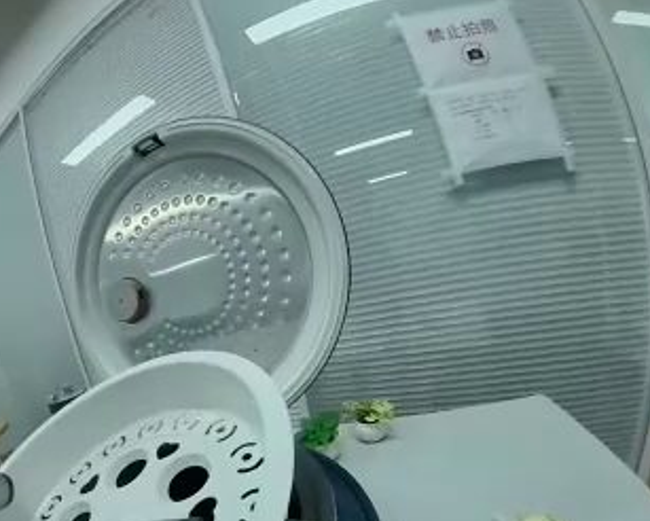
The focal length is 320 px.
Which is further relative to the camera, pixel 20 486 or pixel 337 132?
pixel 337 132

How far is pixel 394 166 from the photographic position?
900mm

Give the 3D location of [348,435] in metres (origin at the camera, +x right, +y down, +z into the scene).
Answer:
(0.060, 0.327, 0.560)

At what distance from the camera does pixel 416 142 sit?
888 mm

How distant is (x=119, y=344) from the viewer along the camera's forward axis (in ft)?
0.892

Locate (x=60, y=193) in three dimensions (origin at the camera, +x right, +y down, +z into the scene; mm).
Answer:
(-1144, -391, 1168)

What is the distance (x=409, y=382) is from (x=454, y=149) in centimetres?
63.0

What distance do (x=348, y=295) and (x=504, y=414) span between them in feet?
1.713

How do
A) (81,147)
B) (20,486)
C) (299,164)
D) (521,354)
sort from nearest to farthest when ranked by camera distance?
(20,486) < (299,164) < (521,354) < (81,147)

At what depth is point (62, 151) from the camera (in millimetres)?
1159

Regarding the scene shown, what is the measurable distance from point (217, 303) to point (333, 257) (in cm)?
10.8

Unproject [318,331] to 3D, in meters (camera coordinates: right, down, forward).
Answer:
(-0.004, 0.054, 0.246)

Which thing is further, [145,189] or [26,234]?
[26,234]

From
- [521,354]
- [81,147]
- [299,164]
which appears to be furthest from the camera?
[81,147]

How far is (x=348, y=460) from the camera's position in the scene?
0.474 m

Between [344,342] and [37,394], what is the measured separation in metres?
1.877

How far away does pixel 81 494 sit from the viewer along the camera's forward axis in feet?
0.375

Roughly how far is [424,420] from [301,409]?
0.487 metres

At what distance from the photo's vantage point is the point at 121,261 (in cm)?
28.0

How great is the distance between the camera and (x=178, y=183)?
0.278 metres

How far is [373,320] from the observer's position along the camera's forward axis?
3.010ft

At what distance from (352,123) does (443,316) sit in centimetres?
56.7

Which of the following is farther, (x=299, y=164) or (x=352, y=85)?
(x=352, y=85)
